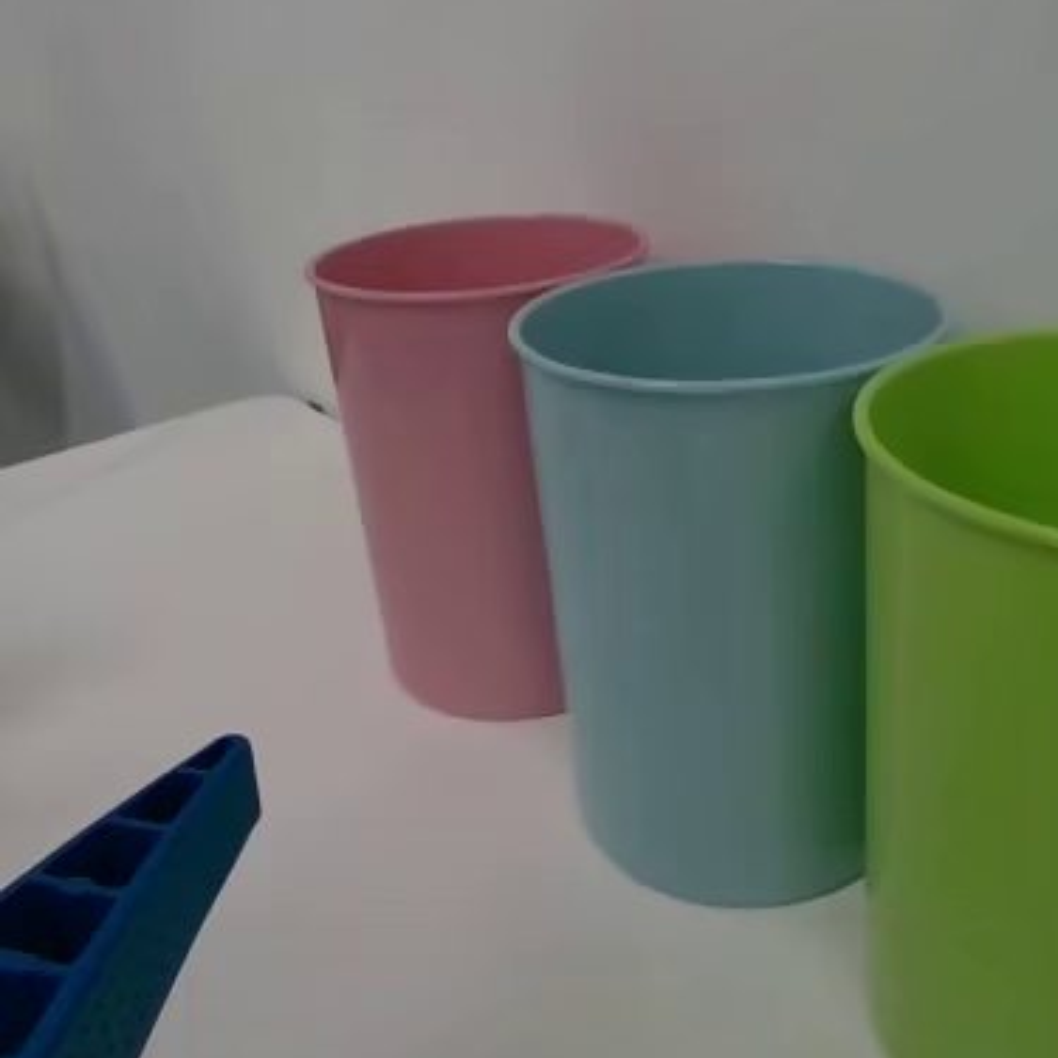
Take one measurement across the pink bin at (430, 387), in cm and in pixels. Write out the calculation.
Physical span ~ 25.4 cm
Edge pixels: (400, 682), (484, 218)
Span in pixels = sqrt((484 - 400)**2 + (682 - 218)**2) = 472 px
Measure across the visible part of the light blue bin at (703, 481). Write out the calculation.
Physical span ~ 26.6 cm
Edge pixels: (726, 263), (726, 904)
Span in pixels = 904 - 263 = 641 px
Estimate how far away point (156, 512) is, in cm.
80.3
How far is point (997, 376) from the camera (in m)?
0.377
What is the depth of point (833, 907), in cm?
43.4
